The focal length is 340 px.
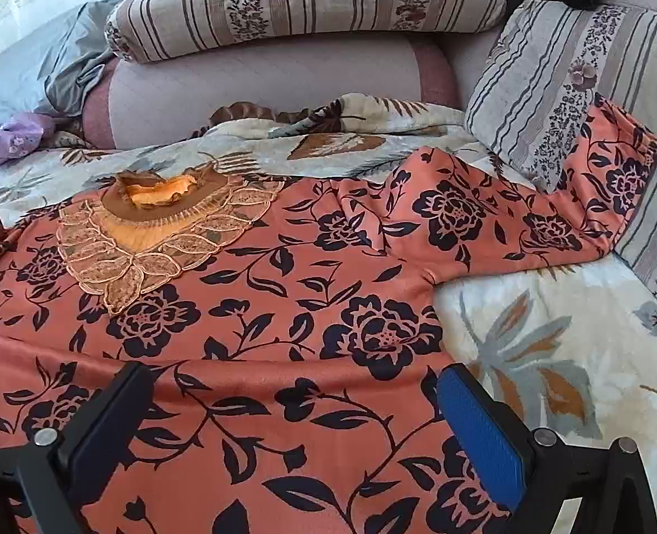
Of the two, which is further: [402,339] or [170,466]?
[402,339]

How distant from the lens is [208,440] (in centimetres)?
15.4

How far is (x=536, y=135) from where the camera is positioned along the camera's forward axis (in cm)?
41.6

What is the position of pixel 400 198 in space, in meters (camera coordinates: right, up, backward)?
(0.069, 0.064, -0.319)

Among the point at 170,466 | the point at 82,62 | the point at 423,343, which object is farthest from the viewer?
the point at 82,62

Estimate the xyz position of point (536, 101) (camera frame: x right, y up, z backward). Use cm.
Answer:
(32.9, 24.8, -41.3)

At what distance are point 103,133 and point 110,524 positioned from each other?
27.34 inches

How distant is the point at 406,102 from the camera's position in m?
0.568

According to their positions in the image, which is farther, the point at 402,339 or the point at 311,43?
the point at 311,43

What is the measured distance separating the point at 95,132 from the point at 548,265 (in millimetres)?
791

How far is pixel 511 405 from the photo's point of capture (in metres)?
0.172

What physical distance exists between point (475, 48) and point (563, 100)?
297 mm

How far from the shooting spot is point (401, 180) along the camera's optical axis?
0.334 m

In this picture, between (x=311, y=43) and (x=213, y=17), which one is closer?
(x=213, y=17)

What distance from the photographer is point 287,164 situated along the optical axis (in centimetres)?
45.4

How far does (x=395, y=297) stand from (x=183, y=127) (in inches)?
21.40

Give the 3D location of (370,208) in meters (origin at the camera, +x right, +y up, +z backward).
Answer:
(0.041, 0.056, -0.326)

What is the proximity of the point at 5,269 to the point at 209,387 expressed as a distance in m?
0.318

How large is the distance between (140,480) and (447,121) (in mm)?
665

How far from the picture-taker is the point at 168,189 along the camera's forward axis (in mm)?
369

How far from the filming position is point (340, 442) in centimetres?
15.7

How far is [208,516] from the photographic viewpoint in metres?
0.121

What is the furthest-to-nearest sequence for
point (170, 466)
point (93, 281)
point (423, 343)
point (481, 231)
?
point (481, 231) > point (93, 281) > point (423, 343) > point (170, 466)
